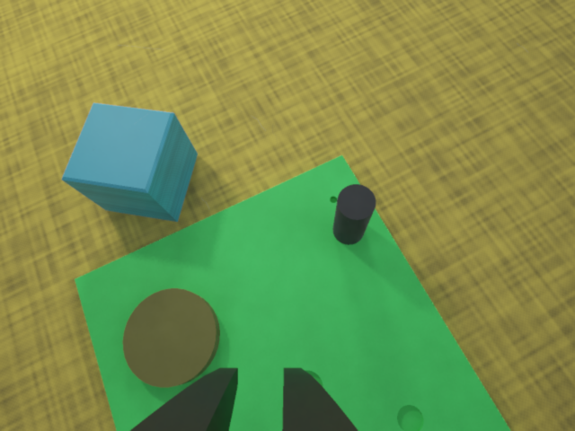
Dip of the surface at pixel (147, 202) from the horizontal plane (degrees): 90
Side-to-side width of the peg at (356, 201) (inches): 0.8
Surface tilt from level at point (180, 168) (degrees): 90
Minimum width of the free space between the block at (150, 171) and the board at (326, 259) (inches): 0.4
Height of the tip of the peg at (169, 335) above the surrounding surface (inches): 0.4
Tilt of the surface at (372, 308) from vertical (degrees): 90
